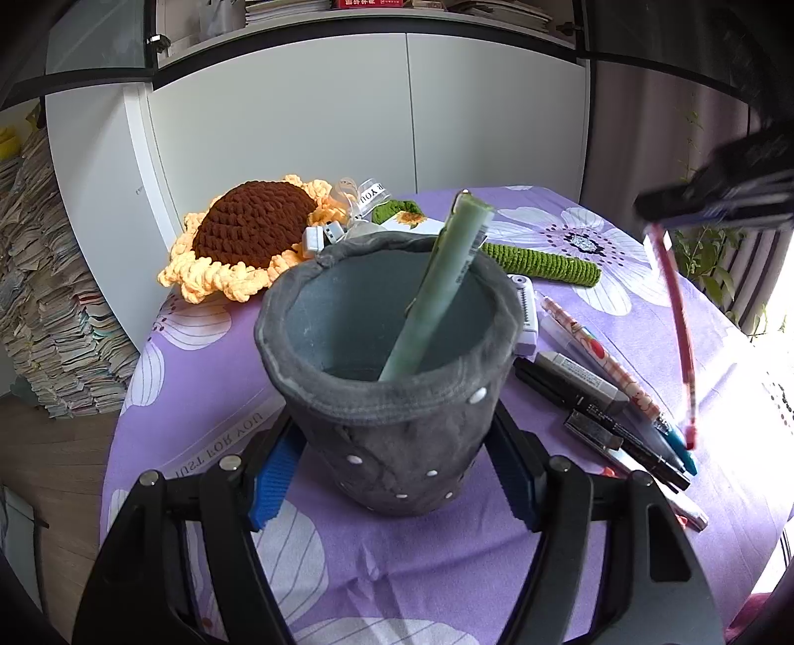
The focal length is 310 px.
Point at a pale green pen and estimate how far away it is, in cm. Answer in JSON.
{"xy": [437, 293], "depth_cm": 8.6}
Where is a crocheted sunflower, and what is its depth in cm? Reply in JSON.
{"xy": [248, 233], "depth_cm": 22.4}
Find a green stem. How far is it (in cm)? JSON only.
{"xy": [541, 258], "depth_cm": 23.6}
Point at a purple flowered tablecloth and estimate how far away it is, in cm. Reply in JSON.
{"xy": [189, 397], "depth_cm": 17.2}
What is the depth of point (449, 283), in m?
0.084
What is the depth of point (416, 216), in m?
0.273
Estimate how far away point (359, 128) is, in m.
0.504
